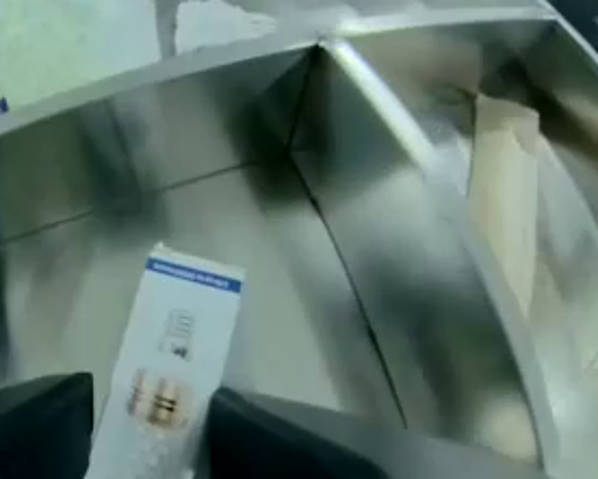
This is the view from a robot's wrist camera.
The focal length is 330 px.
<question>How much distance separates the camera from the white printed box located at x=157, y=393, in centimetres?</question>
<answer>The distance between the lens and the white printed box located at x=157, y=393 is 9.4 cm.</answer>
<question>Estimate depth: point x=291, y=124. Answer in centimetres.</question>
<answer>Looking through the camera, point x=291, y=124 is about 16.9 cm away.</answer>
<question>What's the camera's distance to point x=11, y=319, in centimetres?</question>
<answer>Measured from the camera, point x=11, y=319 is 11.6 cm away.</answer>
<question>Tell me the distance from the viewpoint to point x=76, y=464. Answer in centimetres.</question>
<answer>Relative to the camera, point x=76, y=464 sits at a depth of 7.0 cm.</answer>
